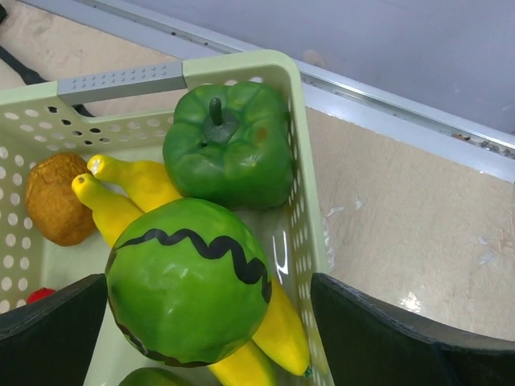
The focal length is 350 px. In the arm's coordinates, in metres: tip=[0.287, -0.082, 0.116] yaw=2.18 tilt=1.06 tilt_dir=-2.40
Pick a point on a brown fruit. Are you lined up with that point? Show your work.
Brown fruit: at (58, 201)
Where the gripper would land if it went straight down: (205, 283)
Error right in the image ≈ -0.113 m
Error up in the image ≈ 0.058 m
Image right, in the arm's axes = (cos(yaw), sin(yaw)) = (cos(2.18), sin(2.18)) = (-0.572, 0.820)
Image up, in the arm's axes = (-sin(yaw), cos(yaw)) = (-0.820, -0.572)
Move = error right × image right + error up × image up = -0.113 × (-0.572, 0.820) + 0.058 × (-0.820, -0.572) = (0.017, -0.126) m
New position = tip + move = (0.287, -0.082) + (0.017, -0.126) = (0.304, -0.208) m
Distance to move = √(0.017² + (-0.126)²) = 0.127 m
Lined up (within 0.02 m)? 0.127 ≥ 0.02, so no
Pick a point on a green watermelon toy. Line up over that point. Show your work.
Green watermelon toy: at (190, 281)
Where the gripper would land if it went straight down: (205, 283)
Error right in the image ≈ -0.005 m
Error up in the image ≈ 0.000 m
Image right, in the arm's axes = (cos(yaw), sin(yaw)) = (cos(2.18), sin(2.18)) = (-0.572, 0.820)
Image up, in the arm's axes = (-sin(yaw), cos(yaw)) = (-0.820, -0.572)
Move = error right × image right + error up × image up = -0.005 × (-0.572, 0.820) + 0.000 × (-0.820, -0.572) = (0.003, -0.004) m
New position = tip + move = (0.287, -0.082) + (0.003, -0.004) = (0.290, -0.086) m
Distance to move = √(0.003² + (-0.004)²) = 0.005 m
Lined up to begin with (within 0.02 m)? 0.005 < 0.02, so yes
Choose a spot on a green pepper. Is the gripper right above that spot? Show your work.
Green pepper: at (230, 145)
Where the gripper would land if it went straight down: (205, 283)
Error right in the image ≈ 0.010 m
Error up in the image ≈ 0.069 m
Image right, in the arm's axes = (cos(yaw), sin(yaw)) = (cos(2.18), sin(2.18)) = (-0.572, 0.820)
Image up, in the arm's axes = (-sin(yaw), cos(yaw)) = (-0.820, -0.572)
Move = error right × image right + error up × image up = 0.010 × (-0.572, 0.820) + 0.069 × (-0.820, -0.572) = (-0.062, -0.031) m
New position = tip + move = (0.287, -0.082) + (-0.062, -0.031) = (0.225, -0.113) m
Distance to move = √((-0.062)² + (-0.031)²) = 0.069 m
Lined up (within 0.02 m)? 0.069 ≥ 0.02, so no
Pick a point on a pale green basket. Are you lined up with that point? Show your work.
Pale green basket: at (121, 80)
Where the gripper would land if it went straight down: (205, 283)
Error right in the image ≈ -0.055 m
Error up in the image ≈ 0.119 m
Image right, in the arm's axes = (cos(yaw), sin(yaw)) = (cos(2.18), sin(2.18)) = (-0.572, 0.820)
Image up, in the arm's axes = (-sin(yaw), cos(yaw)) = (-0.820, -0.572)
Move = error right × image right + error up × image up = -0.055 × (-0.572, 0.820) + 0.119 × (-0.820, -0.572) = (-0.066, -0.113) m
New position = tip + move = (0.287, -0.082) + (-0.066, -0.113) = (0.221, -0.195) m
Distance to move = √((-0.066)² + (-0.113)²) = 0.131 m
Lined up (within 0.02 m)? 0.131 ≥ 0.02, so no
